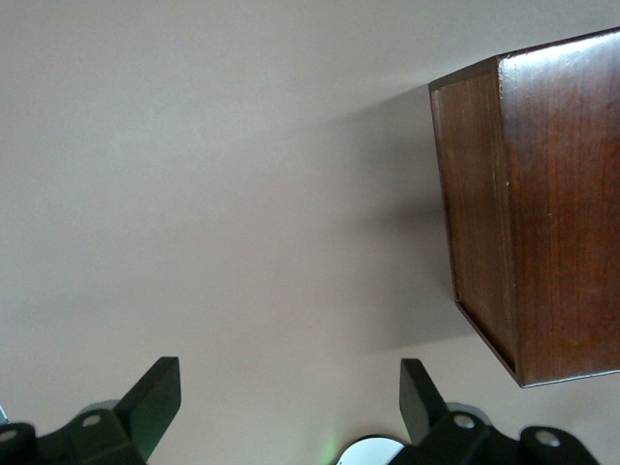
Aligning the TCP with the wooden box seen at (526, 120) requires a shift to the right.
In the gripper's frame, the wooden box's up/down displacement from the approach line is 15.1 centimetres up.
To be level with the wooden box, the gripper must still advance 18.6 centimetres.
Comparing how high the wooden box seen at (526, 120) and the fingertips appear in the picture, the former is higher.
